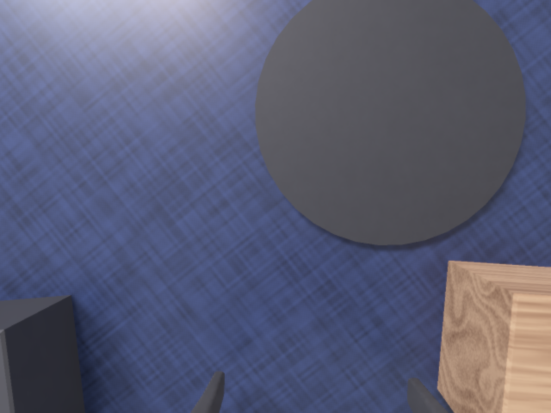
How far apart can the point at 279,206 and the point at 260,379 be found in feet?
0.212

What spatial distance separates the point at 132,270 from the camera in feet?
0.525

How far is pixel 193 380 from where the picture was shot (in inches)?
6.37

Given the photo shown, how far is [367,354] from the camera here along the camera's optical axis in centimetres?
15.9

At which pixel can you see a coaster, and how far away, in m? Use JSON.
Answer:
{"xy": [390, 115], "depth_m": 0.150}

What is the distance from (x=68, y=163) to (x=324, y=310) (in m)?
0.108

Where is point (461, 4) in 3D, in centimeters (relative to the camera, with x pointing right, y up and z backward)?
(6.3, 6.8, -14.7)

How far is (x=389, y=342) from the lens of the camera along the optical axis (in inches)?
6.23

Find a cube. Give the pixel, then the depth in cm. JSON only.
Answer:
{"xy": [496, 338], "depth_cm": 11.7}

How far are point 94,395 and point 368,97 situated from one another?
0.148 meters

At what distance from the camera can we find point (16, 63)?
6.19 inches

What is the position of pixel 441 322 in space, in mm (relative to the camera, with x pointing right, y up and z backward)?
(60, -42, -157)

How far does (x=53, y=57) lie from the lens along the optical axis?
0.514 ft

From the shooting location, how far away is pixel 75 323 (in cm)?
16.2

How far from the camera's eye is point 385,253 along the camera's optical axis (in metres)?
0.157

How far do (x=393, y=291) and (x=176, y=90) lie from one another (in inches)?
4.18
